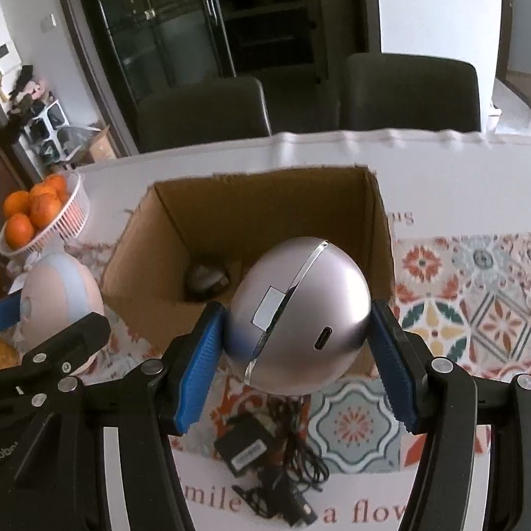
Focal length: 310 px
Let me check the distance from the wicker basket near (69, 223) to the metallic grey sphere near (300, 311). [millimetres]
582 millimetres.

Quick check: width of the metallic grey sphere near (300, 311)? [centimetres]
5.1 centimetres.

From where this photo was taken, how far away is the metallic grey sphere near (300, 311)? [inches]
4.0 inches.

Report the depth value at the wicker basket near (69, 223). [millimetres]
477 millimetres.

